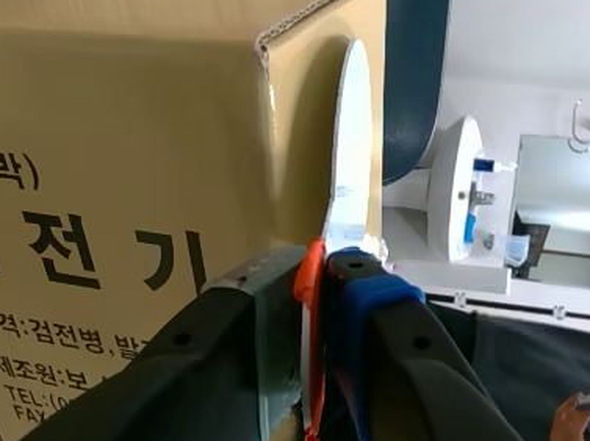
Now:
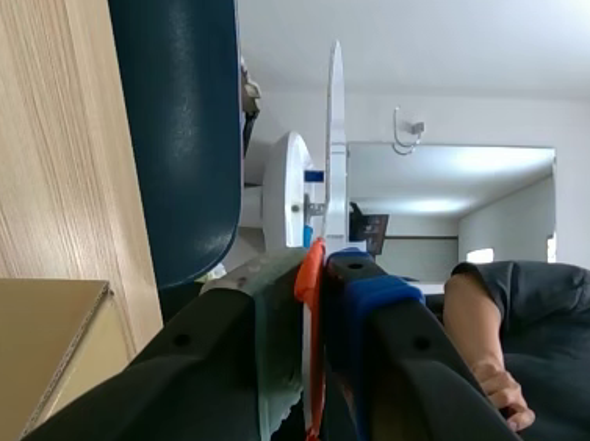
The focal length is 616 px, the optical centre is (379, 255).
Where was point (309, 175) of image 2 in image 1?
[478, 164]
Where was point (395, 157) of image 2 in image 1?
[569, 156]
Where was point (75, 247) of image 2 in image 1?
hidden
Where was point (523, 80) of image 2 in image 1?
out of view
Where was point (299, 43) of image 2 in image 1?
[486, 27]
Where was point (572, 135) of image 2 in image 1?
out of view
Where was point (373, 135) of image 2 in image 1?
[549, 129]
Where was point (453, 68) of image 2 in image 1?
out of view
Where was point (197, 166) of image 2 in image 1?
[402, 66]
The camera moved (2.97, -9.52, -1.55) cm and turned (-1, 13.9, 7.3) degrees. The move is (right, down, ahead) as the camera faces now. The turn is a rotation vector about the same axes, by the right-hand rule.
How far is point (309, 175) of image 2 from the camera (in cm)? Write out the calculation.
In image 1: (478, 164)
Lens distortion: small
Without the rotation = (478, 164) rotated by (1, -13.9, -7.3) degrees = (315, 151)
Shift in y = 151 - 175 = -24 px
Pixels from centre = 151 - 255 = -104 px
Depth = (focal length × move down - pixels from centre × move ahead) / shift = (616 × (-9.52) - (-104) × (-1.55)) / (-24) = (-5864.32 - 161.2) / (-24) = -6025.52 / (-24) = 251.1 cm
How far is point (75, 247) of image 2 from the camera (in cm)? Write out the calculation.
In image 1: hidden, so can't triangulate
Estimated depth ≈ 39.1 cm
